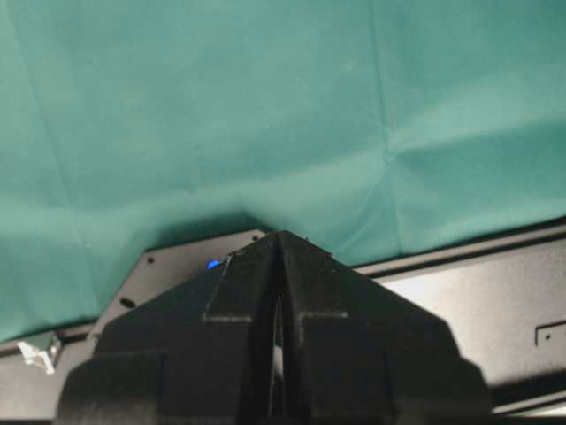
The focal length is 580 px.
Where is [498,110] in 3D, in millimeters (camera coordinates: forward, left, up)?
(426, -162, 82)

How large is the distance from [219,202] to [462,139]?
0.617 feet

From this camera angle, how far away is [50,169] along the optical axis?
1.327 feet

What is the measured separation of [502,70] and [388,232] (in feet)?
0.476

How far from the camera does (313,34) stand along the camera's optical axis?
1.282ft

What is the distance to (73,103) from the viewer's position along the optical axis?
39.0cm

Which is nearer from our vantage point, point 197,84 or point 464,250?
point 197,84

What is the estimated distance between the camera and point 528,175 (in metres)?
0.449

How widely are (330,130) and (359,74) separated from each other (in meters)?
0.044

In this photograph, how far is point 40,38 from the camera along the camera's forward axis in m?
0.372

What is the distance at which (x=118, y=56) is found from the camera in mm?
381

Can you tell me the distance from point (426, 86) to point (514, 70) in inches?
2.57

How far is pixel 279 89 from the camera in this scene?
402mm

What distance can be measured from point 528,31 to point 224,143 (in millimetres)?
230

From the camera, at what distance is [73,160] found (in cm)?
40.4

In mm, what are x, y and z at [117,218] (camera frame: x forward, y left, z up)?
(424, 120, 2)

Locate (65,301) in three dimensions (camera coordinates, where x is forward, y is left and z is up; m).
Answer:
(0.444, 0.165, -0.062)

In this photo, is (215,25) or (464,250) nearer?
(215,25)

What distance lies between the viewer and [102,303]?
1.464 feet

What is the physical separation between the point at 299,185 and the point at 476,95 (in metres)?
0.145
